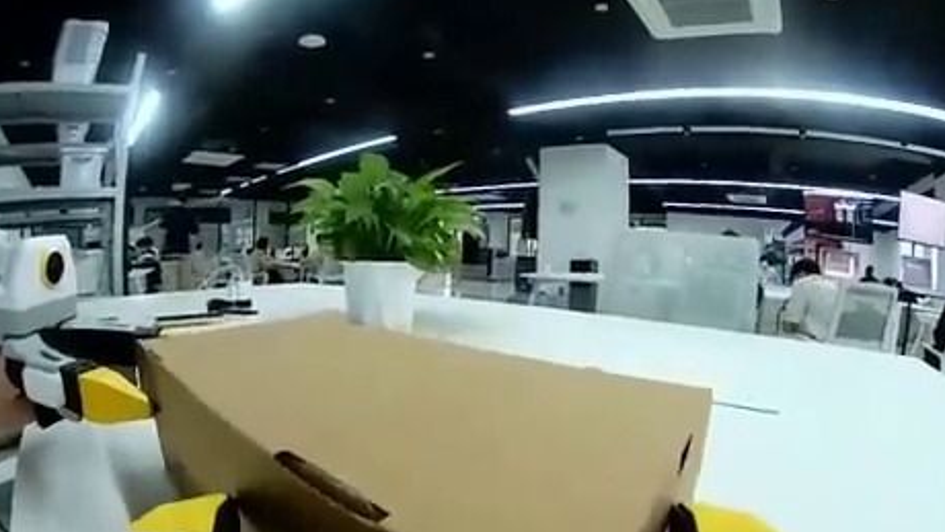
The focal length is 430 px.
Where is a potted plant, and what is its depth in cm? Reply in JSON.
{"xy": [385, 222], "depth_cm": 77.0}
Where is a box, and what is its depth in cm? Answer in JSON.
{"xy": [457, 506], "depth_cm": 8.9}
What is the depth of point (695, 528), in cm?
8.5
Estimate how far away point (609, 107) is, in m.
3.895
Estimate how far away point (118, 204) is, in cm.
164.0
